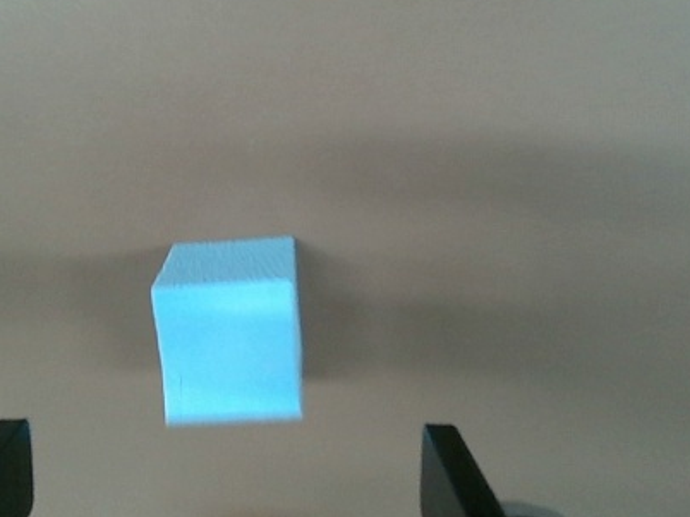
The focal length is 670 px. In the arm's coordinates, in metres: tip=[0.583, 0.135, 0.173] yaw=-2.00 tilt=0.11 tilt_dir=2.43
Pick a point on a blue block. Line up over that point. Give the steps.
Blue block: at (225, 304)
Going straight down, the gripper lands at: (257, 277)
Offset right in the picture ≈ -0.013 m
Offset up in the picture ≈ -0.009 m
Picture right, in the arm's axes = (cos(yaw), sin(yaw)) = (cos(-2.00), sin(-2.00)) = (-0.416, -0.909)
Picture up, in the arm's axes = (-sin(yaw), cos(yaw)) = (0.909, -0.416)
Move = offset right × picture right + offset up × picture up = -0.013 × (-0.416, -0.909) + (-0.009) × (0.909, -0.416) = (-0.003, 0.016) m
Goal = tip + move = (0.583, 0.135) + (-0.003, 0.016) = (0.580, 0.151) m
Length of the move = √((-0.003)² + 0.016²) = 0.016 m
Lined up before moving (within 0.02 m)? 0.016 < 0.02, so yes
